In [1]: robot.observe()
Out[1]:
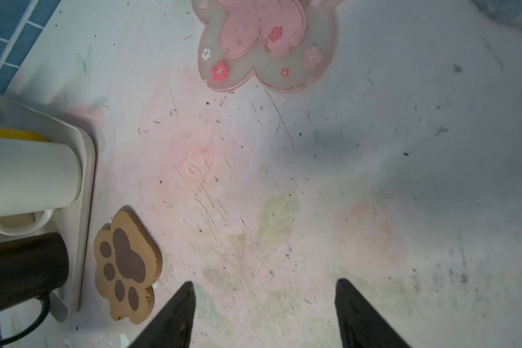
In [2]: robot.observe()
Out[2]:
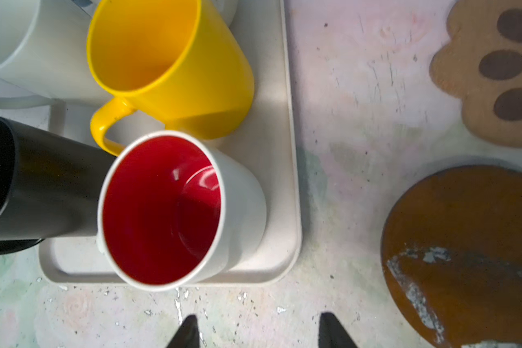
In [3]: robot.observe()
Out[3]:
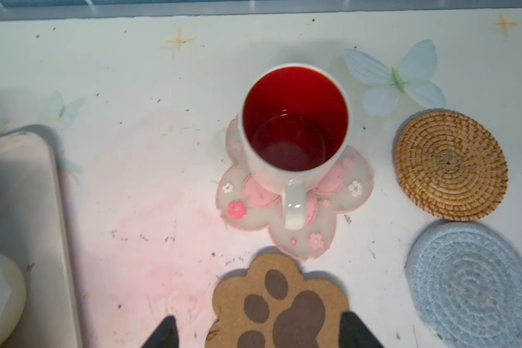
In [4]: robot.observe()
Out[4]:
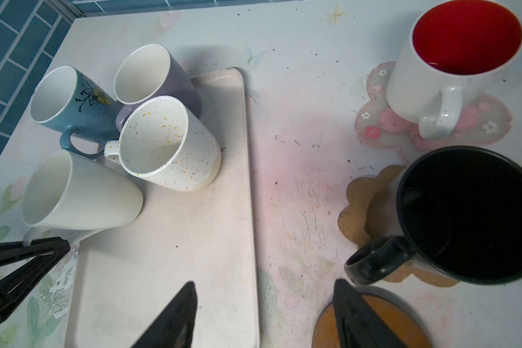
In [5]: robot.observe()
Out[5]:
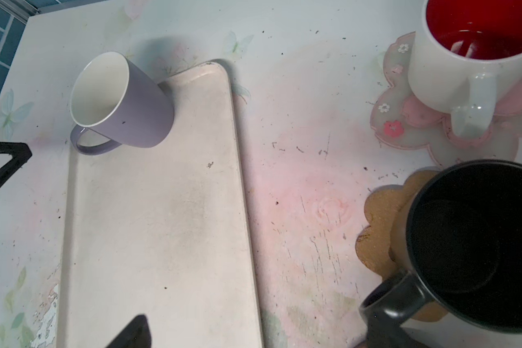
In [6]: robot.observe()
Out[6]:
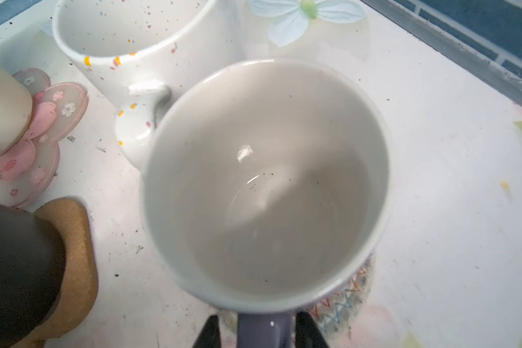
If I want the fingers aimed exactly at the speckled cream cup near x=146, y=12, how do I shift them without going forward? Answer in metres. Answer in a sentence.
In the plane perpendicular to the gripper's axis, the tool must move to align with the speckled cream cup near x=146, y=12 by 0.072 m to the left and 0.093 m up.
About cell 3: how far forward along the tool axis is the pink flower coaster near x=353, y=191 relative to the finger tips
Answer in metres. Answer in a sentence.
Measured along the approach axis, the fingertips are short of the pink flower coaster near x=353, y=191 by 0.177 m.
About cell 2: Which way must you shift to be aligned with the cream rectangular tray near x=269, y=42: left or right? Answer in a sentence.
Relative to the gripper, the cream rectangular tray near x=269, y=42 is on the right.
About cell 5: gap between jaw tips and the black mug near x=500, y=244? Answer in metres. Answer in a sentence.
Distance from the claw tips to the black mug near x=500, y=244 is estimated at 0.223 m.
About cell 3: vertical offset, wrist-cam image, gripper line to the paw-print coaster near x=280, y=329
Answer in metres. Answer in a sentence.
The gripper-frame vertical offset from the gripper line to the paw-print coaster near x=280, y=329 comes out to 0.141 m down.
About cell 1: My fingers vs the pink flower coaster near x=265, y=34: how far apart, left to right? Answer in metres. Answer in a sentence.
To be in line with the pink flower coaster near x=265, y=34, the fingertips should slide 0.003 m to the right.
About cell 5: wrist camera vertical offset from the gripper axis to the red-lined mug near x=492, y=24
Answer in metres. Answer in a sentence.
Seen from the wrist camera, the red-lined mug near x=492, y=24 sits off the gripper axis vertically, at 0.085 m up.
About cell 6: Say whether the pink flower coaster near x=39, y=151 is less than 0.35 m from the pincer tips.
yes
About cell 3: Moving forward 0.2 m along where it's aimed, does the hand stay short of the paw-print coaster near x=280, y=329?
no
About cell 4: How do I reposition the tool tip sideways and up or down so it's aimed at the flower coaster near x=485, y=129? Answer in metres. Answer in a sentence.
Aiming the tool tip at the flower coaster near x=485, y=129 without moving forward requires 0.251 m to the right and 0.024 m up.
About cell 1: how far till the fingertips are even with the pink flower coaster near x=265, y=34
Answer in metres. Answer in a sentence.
Only counting the approach direction, the pink flower coaster near x=265, y=34 is forward of the fingertip plane by 0.135 m.
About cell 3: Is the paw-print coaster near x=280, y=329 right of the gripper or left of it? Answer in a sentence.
The paw-print coaster near x=280, y=329 lies to the gripper's right.
